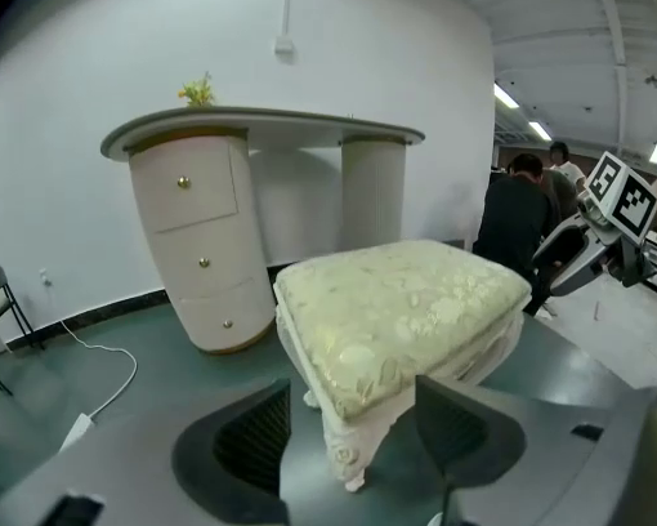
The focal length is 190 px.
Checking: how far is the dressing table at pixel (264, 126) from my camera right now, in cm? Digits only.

52.1

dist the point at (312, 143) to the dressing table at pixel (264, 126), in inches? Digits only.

13.3

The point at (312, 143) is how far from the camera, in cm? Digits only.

81.2

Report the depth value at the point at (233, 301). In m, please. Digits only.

0.602

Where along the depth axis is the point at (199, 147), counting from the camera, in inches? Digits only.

16.7

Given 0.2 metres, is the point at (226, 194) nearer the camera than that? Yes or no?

no

